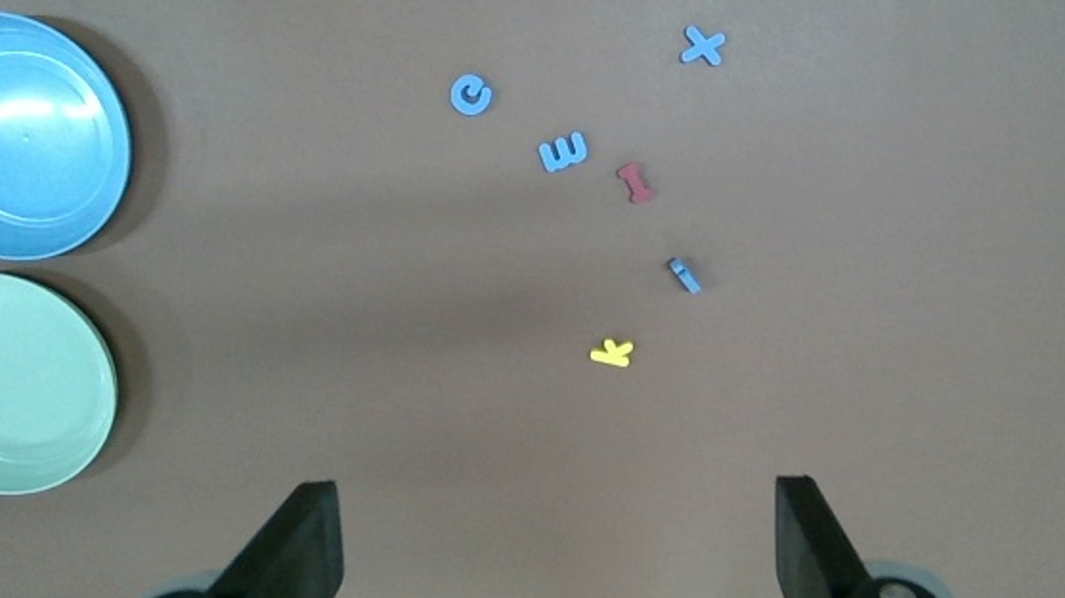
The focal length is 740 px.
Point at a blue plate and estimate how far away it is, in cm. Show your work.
Location: (62, 149)
Endpoints: (62, 35), (62, 253)
Span in pixels = 253 − 35 = 218 px
True span ≈ 17.7 cm
Depth = focal length × true span / span in pixels = 740 × 17.7 / 218 = 60.1 cm
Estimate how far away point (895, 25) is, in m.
0.584
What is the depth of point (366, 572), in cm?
67.5
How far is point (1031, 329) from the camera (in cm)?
62.3
